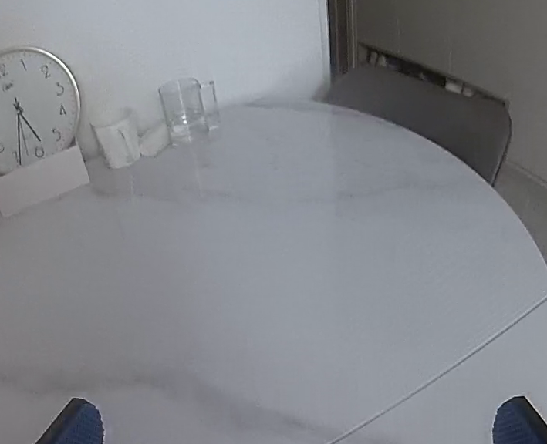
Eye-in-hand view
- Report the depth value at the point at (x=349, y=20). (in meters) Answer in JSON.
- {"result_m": 2.786}
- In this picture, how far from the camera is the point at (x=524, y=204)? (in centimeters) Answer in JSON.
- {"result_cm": 193.5}
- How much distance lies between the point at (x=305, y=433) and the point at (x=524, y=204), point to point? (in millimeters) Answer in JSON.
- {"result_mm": 1891}
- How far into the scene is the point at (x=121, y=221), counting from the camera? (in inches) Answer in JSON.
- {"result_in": 29.3}
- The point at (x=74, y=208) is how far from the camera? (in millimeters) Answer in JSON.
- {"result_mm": 795}
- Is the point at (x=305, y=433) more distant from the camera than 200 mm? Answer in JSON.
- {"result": true}
